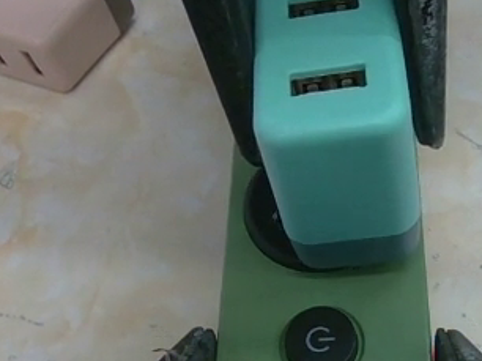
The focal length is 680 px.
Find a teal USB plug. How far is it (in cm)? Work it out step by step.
Pixel: (336, 134)
Endpoints: (256, 128), (410, 107)
Size in the image = √((410 − 256)² + (128 − 107)²) = 155 px
Real size ≈ 2.5 cm
Depth = focal length × real size / size in the image = 680 × 2.5 / 155 = 11.0 cm
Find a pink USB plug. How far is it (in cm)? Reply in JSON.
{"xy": [52, 14], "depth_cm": 22.9}
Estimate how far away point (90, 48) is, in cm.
24.4
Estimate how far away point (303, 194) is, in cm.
11.8
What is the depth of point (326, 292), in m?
0.14
